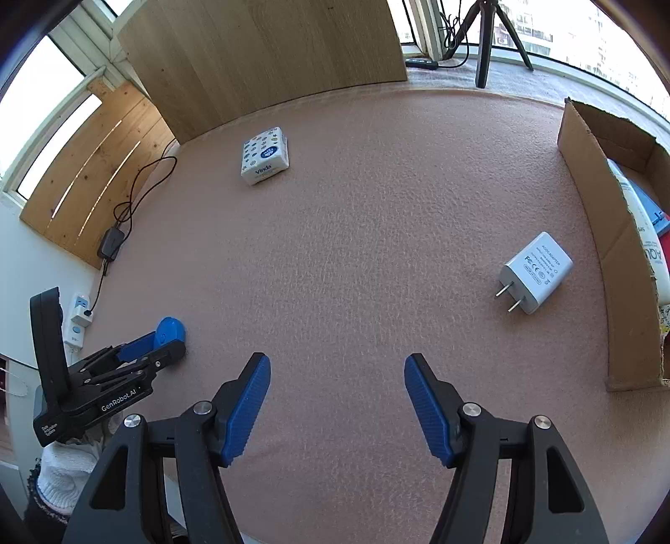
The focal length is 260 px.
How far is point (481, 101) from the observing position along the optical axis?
22.7 centimetres

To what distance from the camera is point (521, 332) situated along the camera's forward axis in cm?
13.8

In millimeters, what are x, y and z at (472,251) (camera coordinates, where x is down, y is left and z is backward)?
(-29, -100, -170)

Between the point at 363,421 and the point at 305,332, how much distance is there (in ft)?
0.252

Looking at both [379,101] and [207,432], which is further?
[379,101]

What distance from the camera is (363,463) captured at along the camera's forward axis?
5.53 inches

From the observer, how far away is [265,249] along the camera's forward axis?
237mm

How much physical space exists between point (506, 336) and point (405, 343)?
0.231 ft

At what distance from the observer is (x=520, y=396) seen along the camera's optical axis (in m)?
0.123

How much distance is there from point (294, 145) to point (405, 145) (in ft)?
0.482

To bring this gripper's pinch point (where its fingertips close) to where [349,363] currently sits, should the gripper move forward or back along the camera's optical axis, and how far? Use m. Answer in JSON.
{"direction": "forward", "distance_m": 0.042}

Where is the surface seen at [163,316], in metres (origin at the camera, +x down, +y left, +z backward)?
(0.030, 0.205, -0.258)

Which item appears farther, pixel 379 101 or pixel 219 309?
pixel 379 101

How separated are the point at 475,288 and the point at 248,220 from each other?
230mm

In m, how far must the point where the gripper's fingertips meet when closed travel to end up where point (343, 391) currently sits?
0.047

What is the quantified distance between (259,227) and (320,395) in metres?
0.174

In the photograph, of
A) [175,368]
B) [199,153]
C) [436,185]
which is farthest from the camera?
[199,153]

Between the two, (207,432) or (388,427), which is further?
(388,427)

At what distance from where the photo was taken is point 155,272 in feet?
0.984

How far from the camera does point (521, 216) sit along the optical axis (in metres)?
0.164

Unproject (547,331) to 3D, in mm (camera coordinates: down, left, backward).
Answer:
(28, -143, -130)

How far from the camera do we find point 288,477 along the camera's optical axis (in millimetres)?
150

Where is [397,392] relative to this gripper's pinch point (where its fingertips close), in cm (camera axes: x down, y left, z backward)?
(2.8, -3.8, -2.4)

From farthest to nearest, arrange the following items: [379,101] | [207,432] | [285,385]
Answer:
[379,101], [285,385], [207,432]

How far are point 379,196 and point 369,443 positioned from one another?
19.6 cm

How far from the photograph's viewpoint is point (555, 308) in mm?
133

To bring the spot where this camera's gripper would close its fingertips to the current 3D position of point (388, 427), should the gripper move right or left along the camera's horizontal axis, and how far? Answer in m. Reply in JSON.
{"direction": "right", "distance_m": 0.032}
